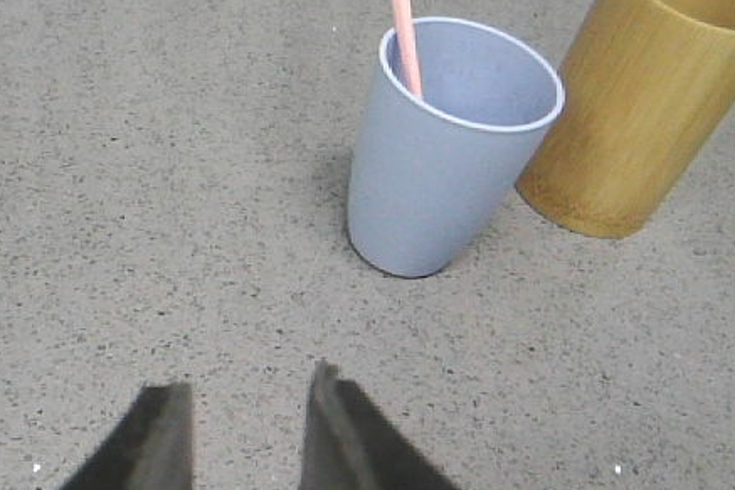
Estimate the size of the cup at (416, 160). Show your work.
Physical size: about 11.9 cm
Endpoints: (358, 253), (498, 31)
Size in the image = sqrt((498 - 358)^2 + (253 - 31)^2) = 262 px
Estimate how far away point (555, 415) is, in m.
0.361
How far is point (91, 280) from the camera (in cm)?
37.2
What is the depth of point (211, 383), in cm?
34.5
